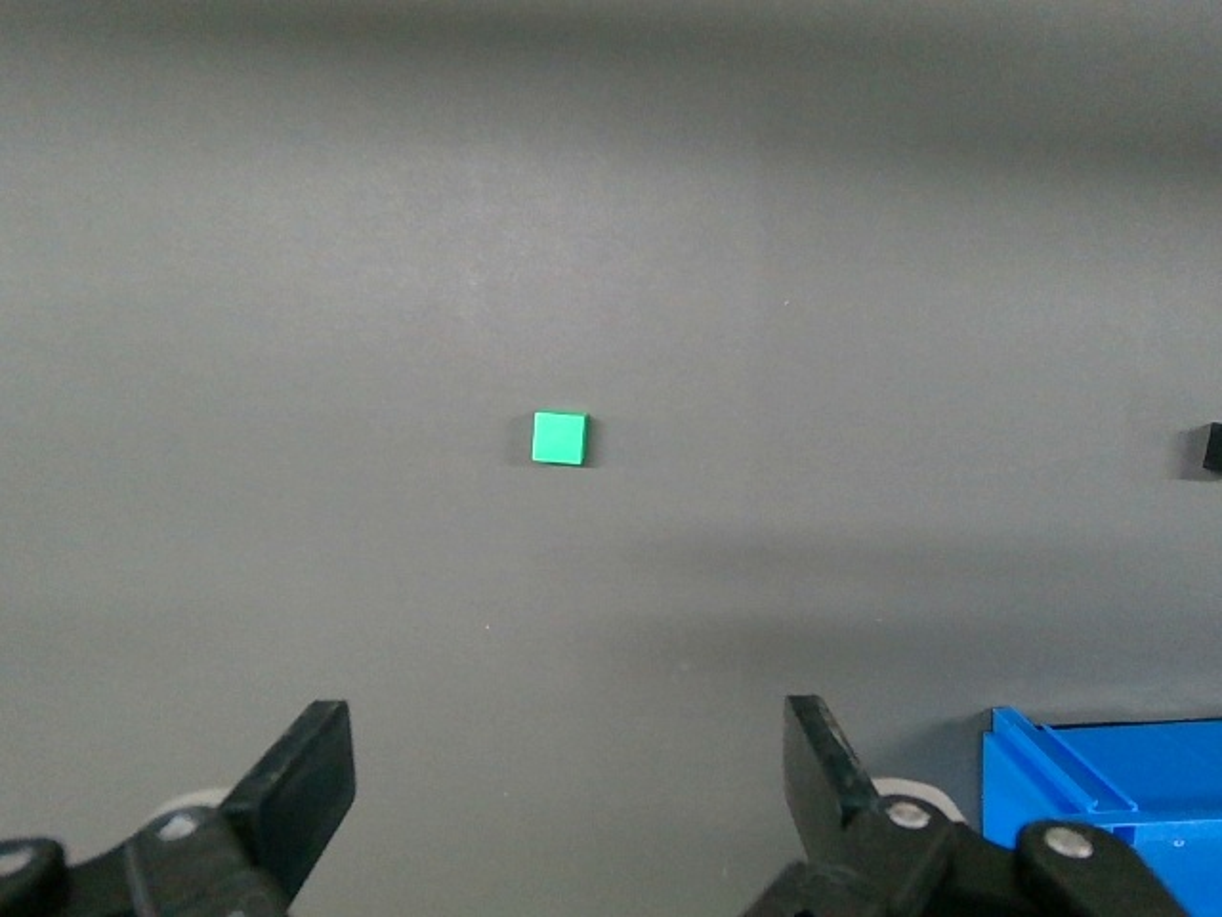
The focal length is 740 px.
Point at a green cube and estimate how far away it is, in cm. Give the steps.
Location: (558, 444)
Opposite edges: (533, 436), (584, 440)
Span in the image = sqrt((584 - 533)**2 + (440 - 436)**2) = 51 px
Physical span ~ 3.7 cm
Depth = focal length * physical span / span in the image = 740 * 3.7 / 51 = 53.7 cm
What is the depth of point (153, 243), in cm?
55.6
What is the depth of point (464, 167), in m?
0.542
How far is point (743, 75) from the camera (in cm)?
52.8
